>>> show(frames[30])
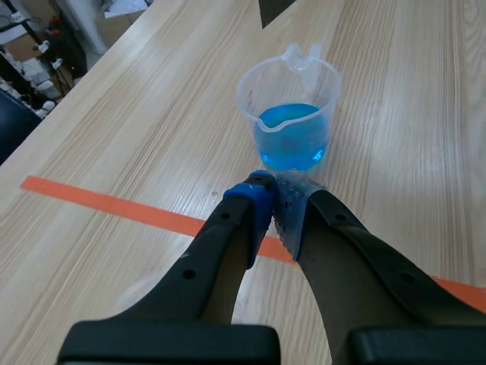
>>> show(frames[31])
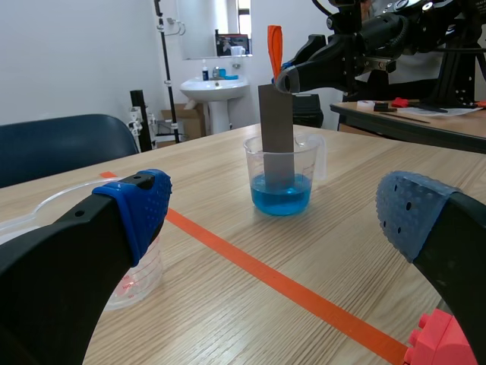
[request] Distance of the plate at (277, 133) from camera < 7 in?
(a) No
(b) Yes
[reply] (a) No
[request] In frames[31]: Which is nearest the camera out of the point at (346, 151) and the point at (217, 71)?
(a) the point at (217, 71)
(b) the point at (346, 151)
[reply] (b) the point at (346, 151)
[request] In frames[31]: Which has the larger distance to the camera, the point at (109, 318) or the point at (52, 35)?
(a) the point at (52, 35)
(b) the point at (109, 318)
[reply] (a) the point at (52, 35)
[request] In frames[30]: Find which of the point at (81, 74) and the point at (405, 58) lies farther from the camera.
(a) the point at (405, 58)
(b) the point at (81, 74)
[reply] (b) the point at (81, 74)
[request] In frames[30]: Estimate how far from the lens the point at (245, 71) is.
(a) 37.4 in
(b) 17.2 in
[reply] (b) 17.2 in
